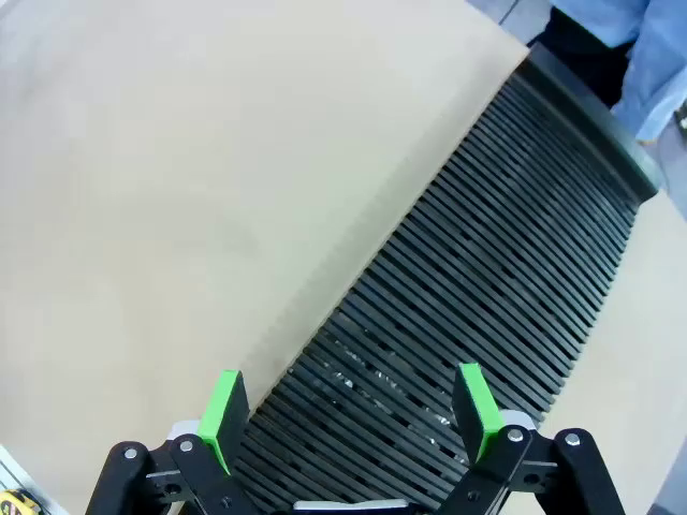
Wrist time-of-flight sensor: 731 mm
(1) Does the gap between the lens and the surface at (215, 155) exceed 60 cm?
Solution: Nope.
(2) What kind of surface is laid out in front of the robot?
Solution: A pale, plain tabletop
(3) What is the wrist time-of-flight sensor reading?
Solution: 731 mm
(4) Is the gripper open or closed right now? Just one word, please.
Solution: Open
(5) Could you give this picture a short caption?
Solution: A gripper with green-edged fingers hovers over a long black slotted rack on a pale table.
